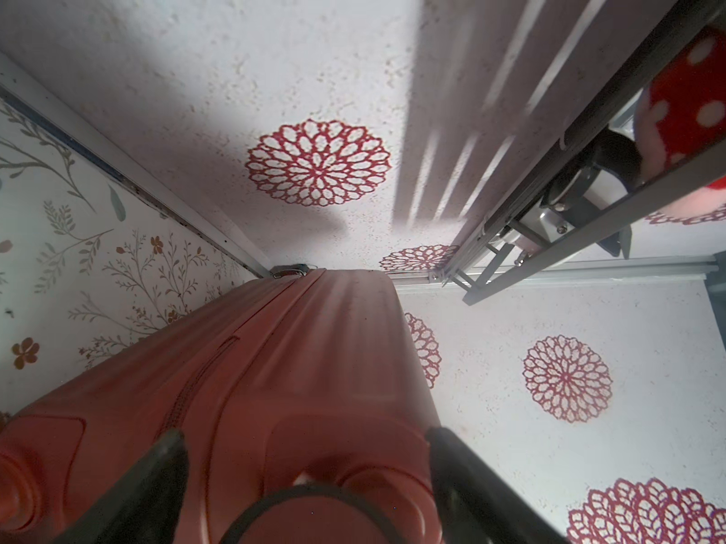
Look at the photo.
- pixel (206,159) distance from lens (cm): 29.5
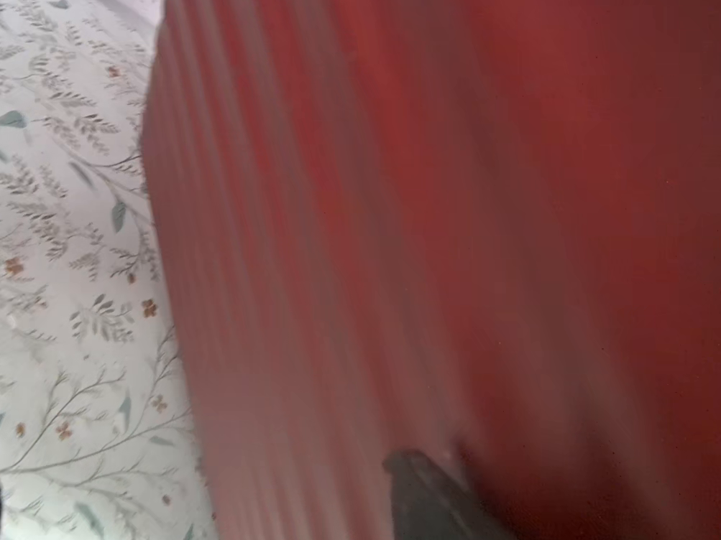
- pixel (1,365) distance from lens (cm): 30.6
